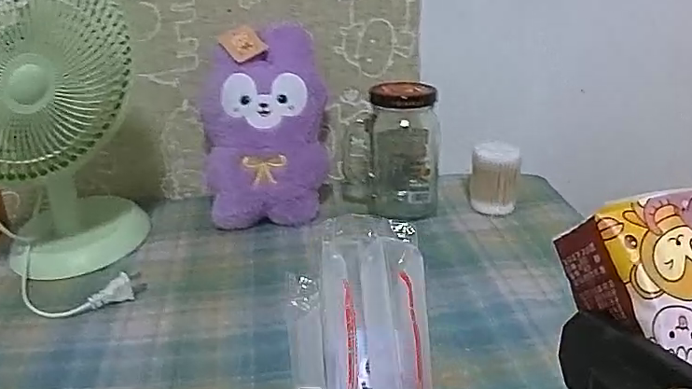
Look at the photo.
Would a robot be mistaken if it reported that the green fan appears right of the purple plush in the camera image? yes
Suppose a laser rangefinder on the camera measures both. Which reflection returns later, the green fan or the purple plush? the purple plush
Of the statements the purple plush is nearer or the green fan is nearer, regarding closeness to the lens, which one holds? the green fan is nearer
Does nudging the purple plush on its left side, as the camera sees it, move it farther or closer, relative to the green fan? farther
